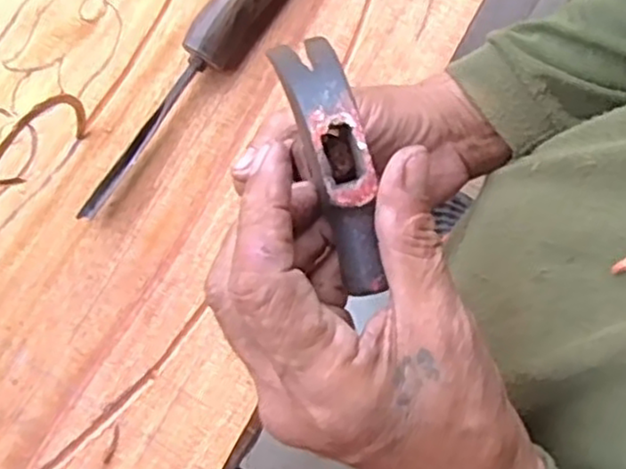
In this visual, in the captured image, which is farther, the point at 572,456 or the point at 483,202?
the point at 483,202

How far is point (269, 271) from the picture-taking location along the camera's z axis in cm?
22.8

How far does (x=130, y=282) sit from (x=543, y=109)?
268mm

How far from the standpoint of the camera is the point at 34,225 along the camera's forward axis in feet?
1.492

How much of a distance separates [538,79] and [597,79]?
0.031 meters

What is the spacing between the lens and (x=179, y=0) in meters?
0.469

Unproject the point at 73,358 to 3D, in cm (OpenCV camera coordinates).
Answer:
(-14.7, 7.5, 44.6)

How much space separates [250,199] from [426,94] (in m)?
0.192

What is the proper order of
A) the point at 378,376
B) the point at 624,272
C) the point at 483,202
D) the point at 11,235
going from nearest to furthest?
the point at 378,376, the point at 624,272, the point at 483,202, the point at 11,235

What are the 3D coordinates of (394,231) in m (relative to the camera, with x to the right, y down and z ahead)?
(0.029, -0.001, 0.254)

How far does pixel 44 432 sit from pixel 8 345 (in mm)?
57

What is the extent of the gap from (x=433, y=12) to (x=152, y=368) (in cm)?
29.2

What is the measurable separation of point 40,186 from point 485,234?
0.280 meters

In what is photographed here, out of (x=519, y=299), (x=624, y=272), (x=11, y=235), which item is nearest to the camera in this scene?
(x=624, y=272)

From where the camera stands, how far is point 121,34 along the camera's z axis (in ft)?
1.538

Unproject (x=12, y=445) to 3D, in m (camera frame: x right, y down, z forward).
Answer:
(-0.180, 0.126, 0.440)

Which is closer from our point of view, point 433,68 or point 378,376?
point 378,376

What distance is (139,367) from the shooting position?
1.454 feet

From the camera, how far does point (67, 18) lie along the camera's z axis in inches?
18.55

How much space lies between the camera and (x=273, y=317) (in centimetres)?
22.9

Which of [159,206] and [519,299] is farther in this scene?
[159,206]

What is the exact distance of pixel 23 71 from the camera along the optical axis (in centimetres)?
46.7

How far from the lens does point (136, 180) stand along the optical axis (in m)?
0.456
